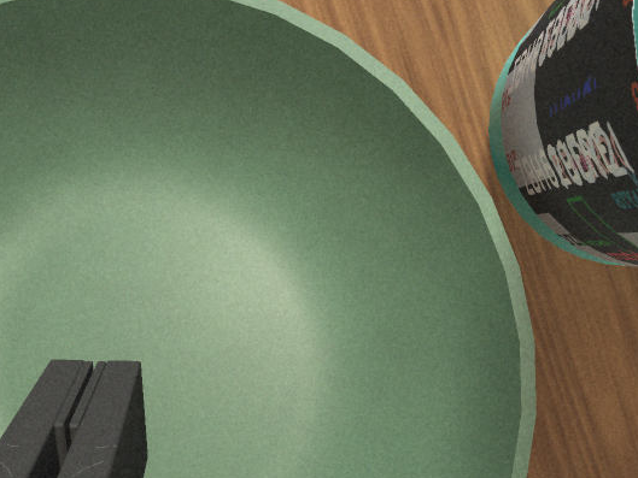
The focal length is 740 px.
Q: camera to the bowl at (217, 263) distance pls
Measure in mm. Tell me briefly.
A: The distance between the lens and the bowl at (217, 263) is 185 millimetres.
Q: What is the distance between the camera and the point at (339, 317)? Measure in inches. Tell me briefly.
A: The range from the camera to the point at (339, 317) is 7.2 inches.
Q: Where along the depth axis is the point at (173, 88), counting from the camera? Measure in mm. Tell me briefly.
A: Looking through the camera, the point at (173, 88) is about 174 millimetres away.
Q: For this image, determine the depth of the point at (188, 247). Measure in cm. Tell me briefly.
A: The range from the camera to the point at (188, 247) is 18.6 centimetres.
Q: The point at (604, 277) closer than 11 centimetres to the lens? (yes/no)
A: No.
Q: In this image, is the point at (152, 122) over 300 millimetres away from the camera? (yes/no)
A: No.
